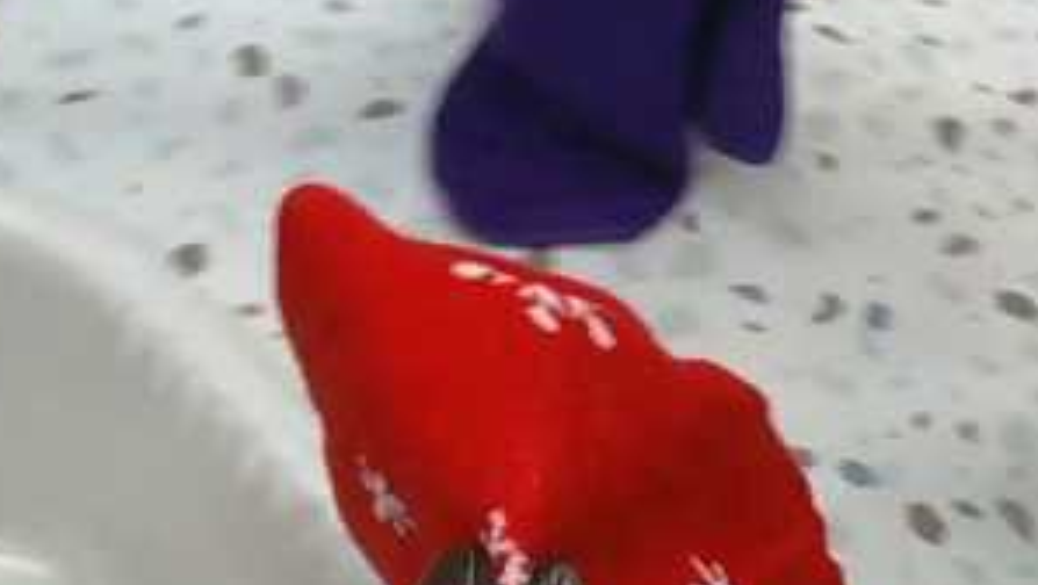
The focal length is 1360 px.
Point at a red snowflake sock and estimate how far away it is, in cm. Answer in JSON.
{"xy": [503, 409], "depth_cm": 15.0}
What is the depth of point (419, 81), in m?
0.607
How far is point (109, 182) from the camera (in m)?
0.542
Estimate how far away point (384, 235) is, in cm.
16.9
